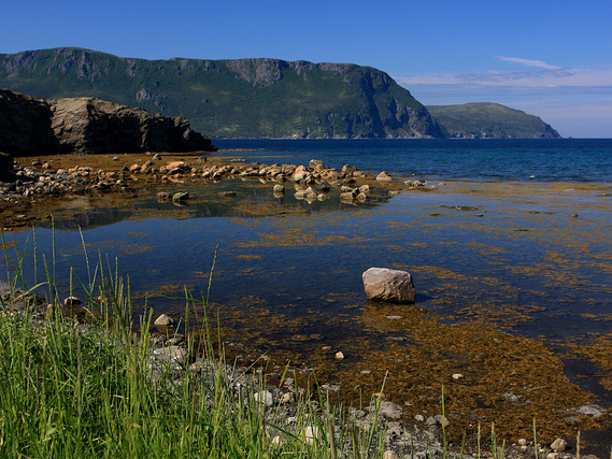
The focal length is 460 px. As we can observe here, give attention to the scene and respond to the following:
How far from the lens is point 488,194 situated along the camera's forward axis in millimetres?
22623

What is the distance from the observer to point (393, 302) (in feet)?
24.1

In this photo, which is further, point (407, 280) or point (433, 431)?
point (407, 280)

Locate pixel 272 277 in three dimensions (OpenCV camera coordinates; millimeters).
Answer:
(-627, 905, 8594)

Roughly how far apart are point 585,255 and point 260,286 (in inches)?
285

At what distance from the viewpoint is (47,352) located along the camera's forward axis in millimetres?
3119

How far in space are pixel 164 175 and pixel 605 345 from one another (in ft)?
95.4

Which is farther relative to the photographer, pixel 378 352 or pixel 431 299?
pixel 431 299

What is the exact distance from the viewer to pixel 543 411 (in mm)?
4414

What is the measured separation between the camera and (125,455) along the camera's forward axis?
2078 millimetres

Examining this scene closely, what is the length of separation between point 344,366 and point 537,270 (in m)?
5.63

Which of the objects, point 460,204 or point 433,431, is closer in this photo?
point 433,431

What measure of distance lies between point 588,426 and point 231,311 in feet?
15.0

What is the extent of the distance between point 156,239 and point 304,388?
8.07m

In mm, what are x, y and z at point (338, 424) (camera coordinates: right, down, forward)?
(279, 1696, 4023)

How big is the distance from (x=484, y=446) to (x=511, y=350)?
2051 millimetres

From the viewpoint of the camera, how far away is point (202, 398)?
2287mm

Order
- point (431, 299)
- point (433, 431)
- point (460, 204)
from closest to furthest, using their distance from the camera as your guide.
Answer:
point (433, 431) → point (431, 299) → point (460, 204)

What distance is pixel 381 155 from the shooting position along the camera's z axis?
2782 inches

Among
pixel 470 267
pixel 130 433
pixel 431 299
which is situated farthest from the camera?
pixel 470 267

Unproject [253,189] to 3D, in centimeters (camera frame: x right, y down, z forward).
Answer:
(-276, -207, 2392)

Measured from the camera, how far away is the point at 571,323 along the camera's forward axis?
21.5 feet

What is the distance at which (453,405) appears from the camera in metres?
4.50
